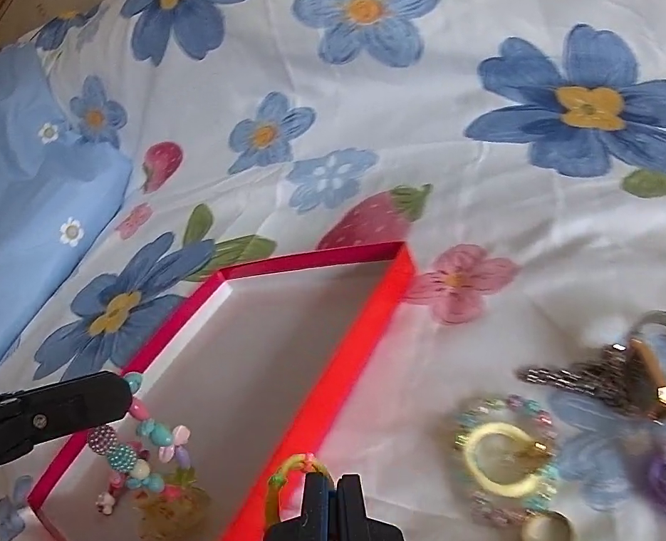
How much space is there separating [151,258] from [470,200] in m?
0.42

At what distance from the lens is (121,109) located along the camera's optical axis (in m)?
0.73

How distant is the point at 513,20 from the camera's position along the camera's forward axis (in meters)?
0.45

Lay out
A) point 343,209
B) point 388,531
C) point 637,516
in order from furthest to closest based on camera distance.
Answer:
point 343,209, point 637,516, point 388,531

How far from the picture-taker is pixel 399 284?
302 mm

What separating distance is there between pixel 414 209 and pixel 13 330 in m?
0.65

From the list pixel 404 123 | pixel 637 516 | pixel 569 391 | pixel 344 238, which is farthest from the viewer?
pixel 404 123

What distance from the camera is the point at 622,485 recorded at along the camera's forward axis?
0.14m

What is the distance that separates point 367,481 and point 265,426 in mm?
85

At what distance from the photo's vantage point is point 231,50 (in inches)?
23.17

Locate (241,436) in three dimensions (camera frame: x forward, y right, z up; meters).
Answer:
(0.256, -0.058, -0.102)

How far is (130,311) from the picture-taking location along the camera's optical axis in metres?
0.49

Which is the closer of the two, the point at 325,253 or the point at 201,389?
the point at 201,389

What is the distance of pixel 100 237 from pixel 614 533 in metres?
0.82

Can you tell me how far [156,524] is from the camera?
192 millimetres

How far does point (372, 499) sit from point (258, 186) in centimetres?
45.0

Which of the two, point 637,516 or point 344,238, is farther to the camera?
point 344,238

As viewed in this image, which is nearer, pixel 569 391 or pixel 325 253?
pixel 569 391

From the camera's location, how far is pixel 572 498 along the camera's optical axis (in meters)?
0.15

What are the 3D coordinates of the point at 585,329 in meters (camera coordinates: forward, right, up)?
(0.220, 0.144, -0.027)

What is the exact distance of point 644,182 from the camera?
0.993 ft

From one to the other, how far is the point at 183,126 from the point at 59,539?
0.65m

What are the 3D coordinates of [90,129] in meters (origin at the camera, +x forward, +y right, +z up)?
(0.795, -0.498, 0.325)
